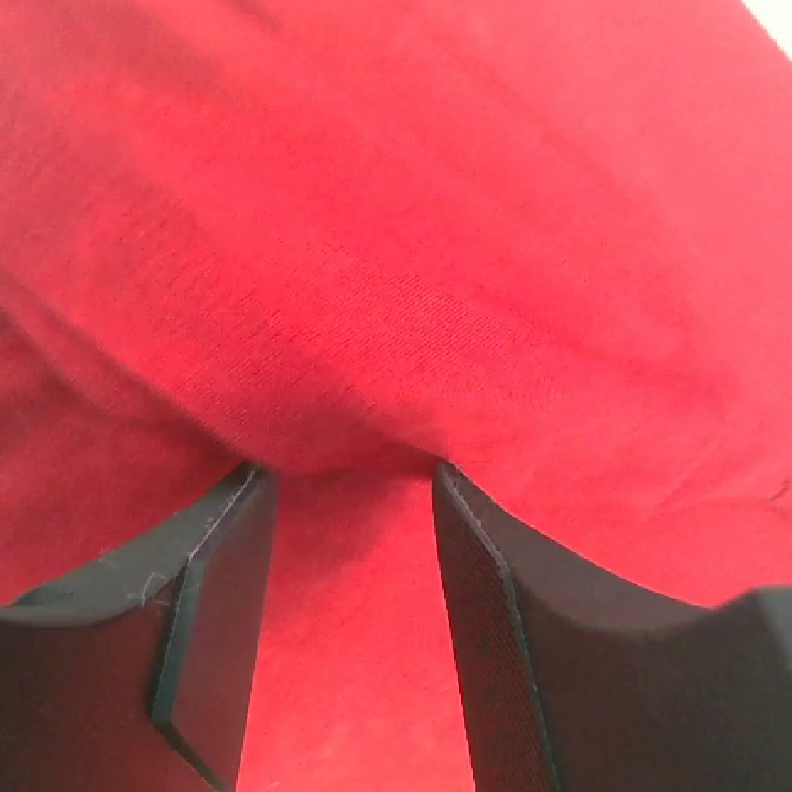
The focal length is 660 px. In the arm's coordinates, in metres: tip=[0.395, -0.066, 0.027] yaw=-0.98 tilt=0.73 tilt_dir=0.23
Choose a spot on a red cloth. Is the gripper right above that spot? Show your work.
Red cloth: pixel (554, 238)
Where the gripper would land: (342, 469)
Offset right in the image ≈ 0.052 m
Offset up in the image ≈ 0.053 m
Image right, in the arm's axes = (cos(yaw), sin(yaw)) = (cos(-0.98), sin(-0.98)) = (0.557, -0.830)
Image up, in the arm's axes = (-sin(yaw), cos(yaw)) = (0.830, 0.557)
Move = offset right × image right + offset up × image up = 0.052 × (0.557, -0.830) + 0.053 × (0.830, 0.557) = (0.073, -0.014) m
Goal = tip + move = (0.395, -0.066) + (0.073, -0.014) = (0.468, -0.080) m
Length of the move = √(0.073² + (-0.014)²) = 0.074 m
Lined up (within 0.02 m)? 0.074 ≥ 0.02, so no
